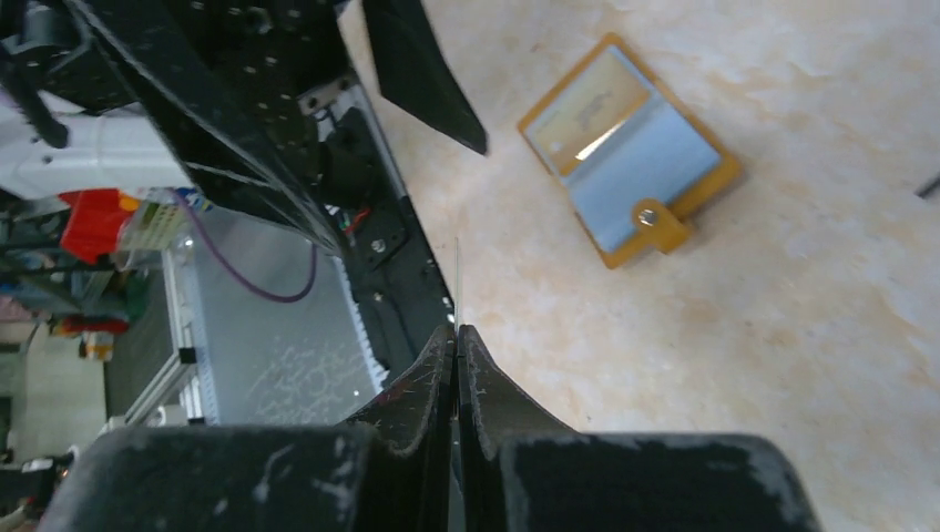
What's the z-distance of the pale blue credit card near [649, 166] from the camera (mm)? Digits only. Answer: 326
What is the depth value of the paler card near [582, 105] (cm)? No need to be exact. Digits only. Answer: 37
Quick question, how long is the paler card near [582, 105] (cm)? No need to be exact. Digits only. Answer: 9
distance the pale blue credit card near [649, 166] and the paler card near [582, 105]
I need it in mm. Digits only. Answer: 81
